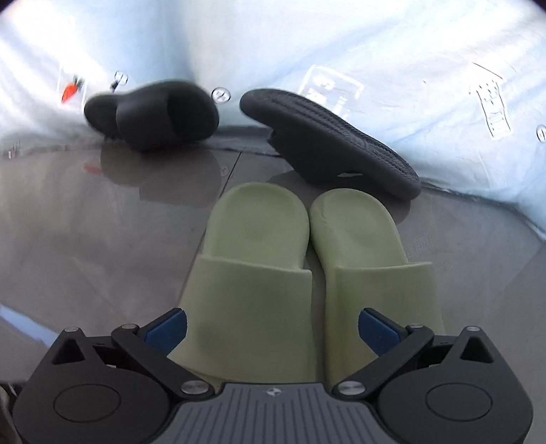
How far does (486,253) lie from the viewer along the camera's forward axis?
0.978 feet

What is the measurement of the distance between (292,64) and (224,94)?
4.59 inches

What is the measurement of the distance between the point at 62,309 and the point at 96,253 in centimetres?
6.9

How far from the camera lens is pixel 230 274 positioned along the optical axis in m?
0.16

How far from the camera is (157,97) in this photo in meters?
0.29

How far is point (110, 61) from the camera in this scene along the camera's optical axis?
33.4 cm

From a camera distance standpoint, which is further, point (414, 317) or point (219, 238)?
point (219, 238)

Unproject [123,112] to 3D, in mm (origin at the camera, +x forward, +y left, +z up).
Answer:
(298, 201, 153)

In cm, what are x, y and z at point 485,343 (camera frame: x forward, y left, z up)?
(5.9, -7.0, -3.7)

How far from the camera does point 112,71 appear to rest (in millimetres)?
348

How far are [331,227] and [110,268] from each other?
21.6 centimetres

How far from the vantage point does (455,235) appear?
1.025 ft

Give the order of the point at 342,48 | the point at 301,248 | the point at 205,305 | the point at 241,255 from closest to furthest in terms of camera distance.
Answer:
the point at 205,305 → the point at 241,255 → the point at 301,248 → the point at 342,48

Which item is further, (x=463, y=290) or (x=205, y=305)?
(x=463, y=290)

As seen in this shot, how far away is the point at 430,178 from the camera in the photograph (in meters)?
0.38

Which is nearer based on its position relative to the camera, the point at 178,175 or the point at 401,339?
the point at 401,339

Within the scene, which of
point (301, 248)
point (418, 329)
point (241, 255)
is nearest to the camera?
point (418, 329)

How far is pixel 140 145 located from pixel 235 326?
312mm

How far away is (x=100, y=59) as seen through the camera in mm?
329

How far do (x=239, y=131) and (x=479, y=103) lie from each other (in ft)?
1.21

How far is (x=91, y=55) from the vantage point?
0.32 meters

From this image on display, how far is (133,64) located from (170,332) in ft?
1.41

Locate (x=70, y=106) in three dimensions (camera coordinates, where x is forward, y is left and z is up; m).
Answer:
(0.381, 0.402, 0.243)
